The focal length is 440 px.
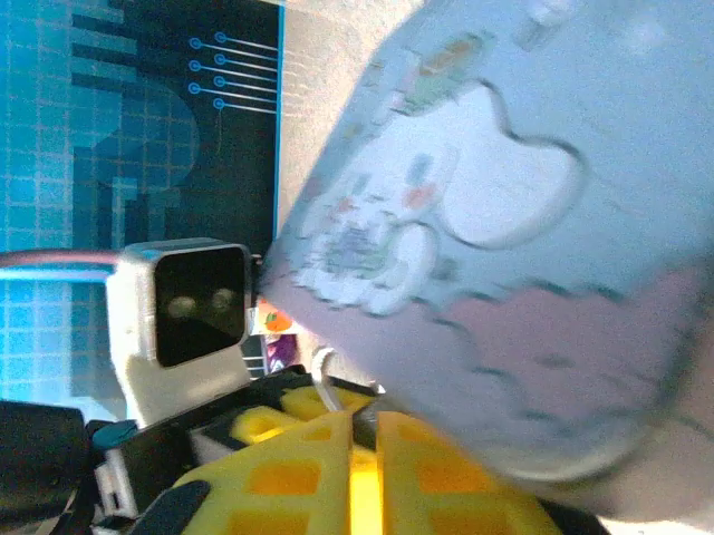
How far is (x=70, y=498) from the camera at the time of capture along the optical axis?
183 mm

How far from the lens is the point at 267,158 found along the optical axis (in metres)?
0.76

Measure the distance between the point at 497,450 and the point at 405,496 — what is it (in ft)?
0.16

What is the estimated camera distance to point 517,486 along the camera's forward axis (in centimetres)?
6.1

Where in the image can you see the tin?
(536, 279)

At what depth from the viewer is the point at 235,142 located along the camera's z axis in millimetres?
738

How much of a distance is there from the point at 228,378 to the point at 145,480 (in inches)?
1.80

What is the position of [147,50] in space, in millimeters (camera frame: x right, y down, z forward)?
(-331, -348, 680)

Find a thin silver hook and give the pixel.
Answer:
(324,379)

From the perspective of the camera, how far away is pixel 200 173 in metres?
0.72

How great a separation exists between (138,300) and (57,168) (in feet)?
2.10

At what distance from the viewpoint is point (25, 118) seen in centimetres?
62.2

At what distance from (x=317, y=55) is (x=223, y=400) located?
18.49 inches

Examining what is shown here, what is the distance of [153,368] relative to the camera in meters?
0.16

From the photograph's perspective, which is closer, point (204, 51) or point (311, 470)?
point (311, 470)

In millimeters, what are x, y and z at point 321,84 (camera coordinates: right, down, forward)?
(-42, -215, 498)

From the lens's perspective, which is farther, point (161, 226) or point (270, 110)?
point (270, 110)

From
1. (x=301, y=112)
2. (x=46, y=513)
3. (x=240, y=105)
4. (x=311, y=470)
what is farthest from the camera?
(x=240, y=105)

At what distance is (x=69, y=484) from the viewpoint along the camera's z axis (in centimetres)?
18.2
